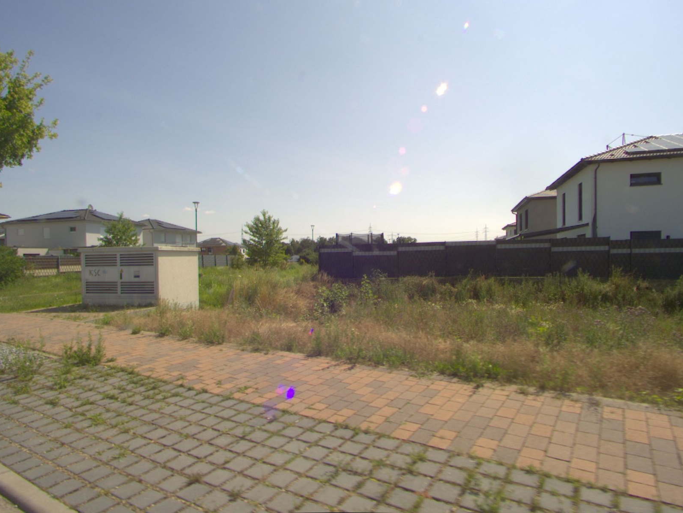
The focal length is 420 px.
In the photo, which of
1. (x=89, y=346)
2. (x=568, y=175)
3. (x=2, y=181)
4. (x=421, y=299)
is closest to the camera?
(x=89, y=346)

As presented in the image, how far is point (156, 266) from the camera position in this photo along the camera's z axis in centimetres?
1228

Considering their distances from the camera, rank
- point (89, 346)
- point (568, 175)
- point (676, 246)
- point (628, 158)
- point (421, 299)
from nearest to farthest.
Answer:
point (89, 346), point (421, 299), point (676, 246), point (628, 158), point (568, 175)

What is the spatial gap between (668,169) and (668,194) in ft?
4.21

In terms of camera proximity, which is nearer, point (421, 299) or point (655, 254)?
point (421, 299)

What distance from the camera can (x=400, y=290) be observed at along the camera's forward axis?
1886 cm

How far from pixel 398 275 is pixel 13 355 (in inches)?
718

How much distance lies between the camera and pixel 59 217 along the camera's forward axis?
49178mm

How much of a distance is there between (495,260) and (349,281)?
7.61 metres

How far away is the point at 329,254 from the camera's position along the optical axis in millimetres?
23831

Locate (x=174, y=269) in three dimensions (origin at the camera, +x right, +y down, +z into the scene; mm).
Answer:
(-5158, 372, 12906)

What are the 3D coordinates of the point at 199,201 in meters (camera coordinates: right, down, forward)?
(-10.36, -3.80, 30.49)

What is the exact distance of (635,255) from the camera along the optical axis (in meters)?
19.6

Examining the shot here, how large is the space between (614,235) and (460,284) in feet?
31.6

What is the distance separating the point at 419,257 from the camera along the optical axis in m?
22.4

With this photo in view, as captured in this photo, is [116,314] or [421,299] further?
[421,299]

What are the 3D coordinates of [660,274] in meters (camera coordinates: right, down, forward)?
(14.64, 0.79, 19.33)

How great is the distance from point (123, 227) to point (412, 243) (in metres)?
19.7

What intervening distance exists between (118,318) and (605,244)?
2056 cm

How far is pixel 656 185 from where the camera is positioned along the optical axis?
2238 centimetres

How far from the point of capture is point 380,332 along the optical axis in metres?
6.92

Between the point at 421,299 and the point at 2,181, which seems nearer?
the point at 2,181

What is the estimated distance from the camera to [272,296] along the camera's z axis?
54.0 feet
